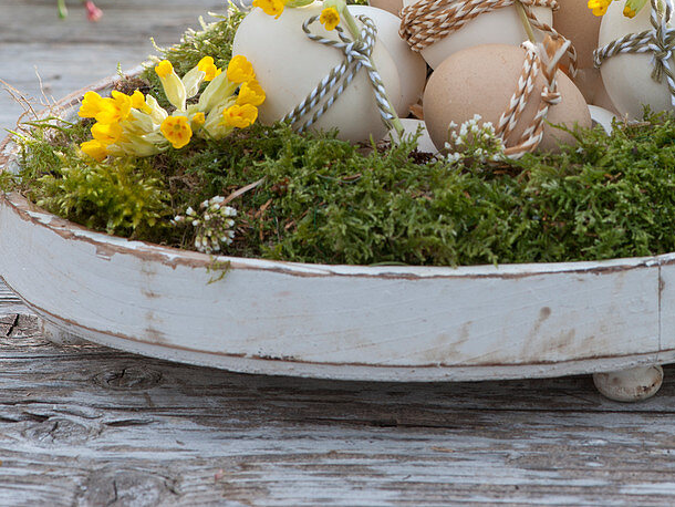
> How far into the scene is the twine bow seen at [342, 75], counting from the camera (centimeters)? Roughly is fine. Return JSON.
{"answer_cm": 60}
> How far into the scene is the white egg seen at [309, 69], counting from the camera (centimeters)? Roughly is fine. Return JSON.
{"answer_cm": 60}
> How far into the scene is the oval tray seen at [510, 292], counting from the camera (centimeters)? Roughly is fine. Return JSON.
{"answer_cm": 55}
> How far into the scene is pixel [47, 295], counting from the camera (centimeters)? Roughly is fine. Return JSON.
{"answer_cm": 58}
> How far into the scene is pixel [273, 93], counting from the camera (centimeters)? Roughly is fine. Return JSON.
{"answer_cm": 60}
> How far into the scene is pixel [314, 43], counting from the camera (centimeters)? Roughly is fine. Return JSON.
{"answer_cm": 60}
